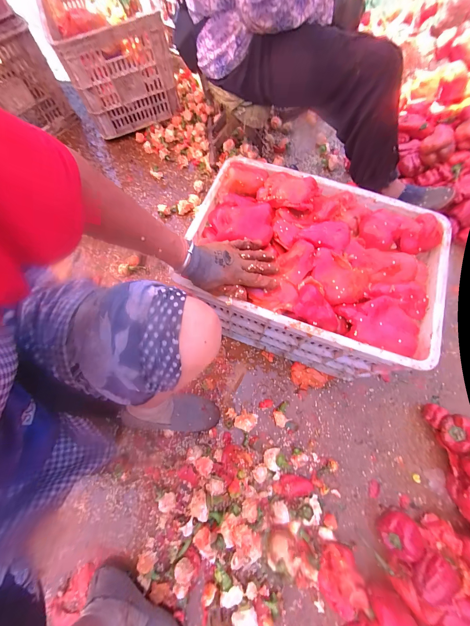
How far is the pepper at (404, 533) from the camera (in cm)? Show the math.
Endpoints: (385, 511), (416, 562)
Real size ≈ 13.5 cm
Size in the image = √((416 − 385)² + (562 − 511)²) = 60 px
Focal length ≈ 250 px
Distance from the camera = focal length × real size / size in the image = 250 × 13.5 / 60 = 56.2 cm
